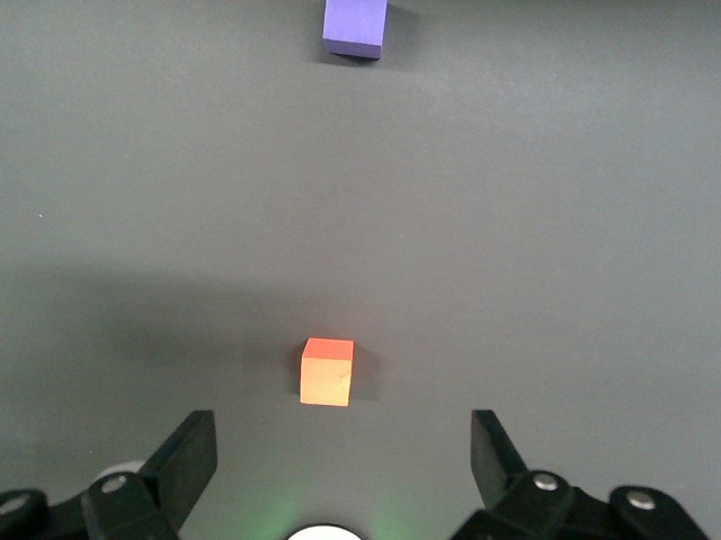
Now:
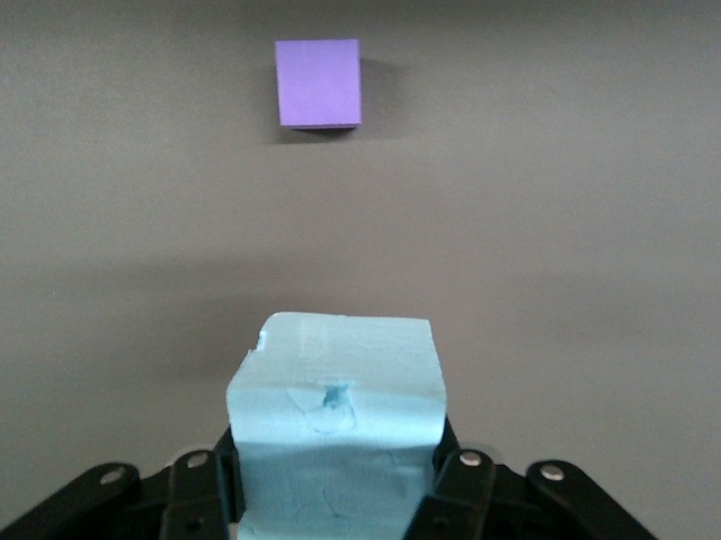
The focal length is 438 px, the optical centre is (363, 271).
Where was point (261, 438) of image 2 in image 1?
moved
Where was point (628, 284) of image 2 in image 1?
[582, 223]
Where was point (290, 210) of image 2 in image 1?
[317, 118]
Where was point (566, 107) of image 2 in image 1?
[547, 67]
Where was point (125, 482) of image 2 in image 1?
on the gripper
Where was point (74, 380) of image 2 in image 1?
[127, 231]
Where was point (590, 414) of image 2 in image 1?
[539, 333]
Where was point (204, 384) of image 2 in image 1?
[227, 251]
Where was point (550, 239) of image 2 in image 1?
[521, 174]
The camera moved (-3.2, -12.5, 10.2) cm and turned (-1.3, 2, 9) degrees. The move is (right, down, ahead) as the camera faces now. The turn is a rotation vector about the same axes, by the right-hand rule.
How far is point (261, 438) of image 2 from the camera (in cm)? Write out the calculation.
Match in image 1: it moved, so can't triangulate
Estimated depth ~ 13.3 cm
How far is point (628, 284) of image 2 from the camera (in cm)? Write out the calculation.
Match in image 1: (582, 223)
Lens distortion: small
Corrected for the turn = (582, 223) rotated by (1.3, -2, -9) degrees = (553, 182)
Shift in y = 182 - 284 = -102 px
Pixels from centre = 182 - 271 = -89 px
Depth = (focal length * move down - pixels from centre * move ahead) / shift = (438 * (-12.5) - (-89) * 10.2) / (-102) = (-5475 - (-907.8)) / (-102) = -4567.2 / (-102) = 44.8 cm
